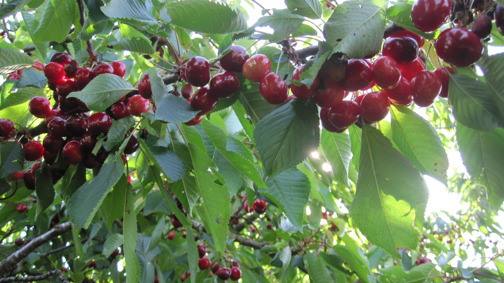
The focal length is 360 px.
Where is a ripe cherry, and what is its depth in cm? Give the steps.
Location: (458, 47)
Endpoints: (436, 41), (481, 52)
Apparent size = sqrt((481 - 436)^2 + (52 - 41)^2) = 46 px
Physical size: about 2.3 cm
Distance from the camera = focal length * physical size / apparent size = 360 * 2.3 / 46 = 18.0 cm
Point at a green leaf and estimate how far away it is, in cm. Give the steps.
Location: (388, 195)
Endpoints: (374, 128), (398, 256)
Apparent size = sqrt((398 - 374)^2 + (256 - 128)^2) = 130 px
Physical size: about 7.7 cm
Distance from the camera = focal length * physical size / apparent size = 360 * 7.7 / 130 = 21.3 cm
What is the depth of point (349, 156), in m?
0.263
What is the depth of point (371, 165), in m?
0.213
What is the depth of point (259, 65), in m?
0.218
